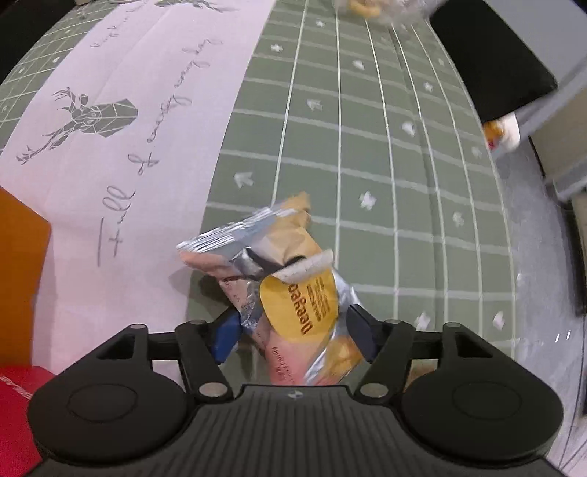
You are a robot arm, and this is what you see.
<question>Can you see a green checked tablecloth? Yes or no?</question>
<answer>Yes</answer>
<question>Taking the crumpled snack packet at x=294, y=293 as the reference, how far behind it is the surface at x=479, y=295 in depth? Give it in millimetres. No need to be exact. Don't use digits.</question>
<answer>Seventy-nine millimetres</answer>
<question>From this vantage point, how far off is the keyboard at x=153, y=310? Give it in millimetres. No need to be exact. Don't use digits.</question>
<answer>Not in the image</answer>
<question>Give the pixel coordinates of a white printed cloth.</question>
<answer>x=139, y=110</answer>
